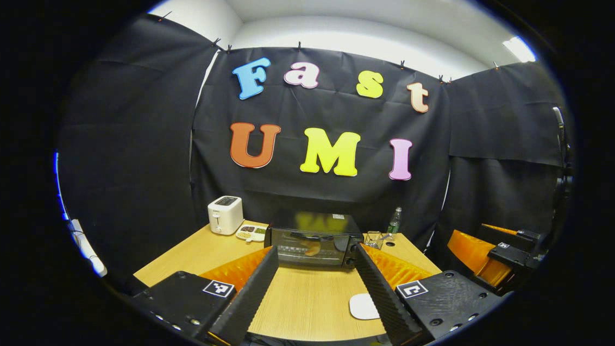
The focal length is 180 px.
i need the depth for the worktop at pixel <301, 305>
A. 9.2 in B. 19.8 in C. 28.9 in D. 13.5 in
D
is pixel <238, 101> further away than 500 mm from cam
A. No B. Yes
B
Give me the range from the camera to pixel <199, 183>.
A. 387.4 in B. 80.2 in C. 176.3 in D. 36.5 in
D
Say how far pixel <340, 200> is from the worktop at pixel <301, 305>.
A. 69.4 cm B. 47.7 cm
A
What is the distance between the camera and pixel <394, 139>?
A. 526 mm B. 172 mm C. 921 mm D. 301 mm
C
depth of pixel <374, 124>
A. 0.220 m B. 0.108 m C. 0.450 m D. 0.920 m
D
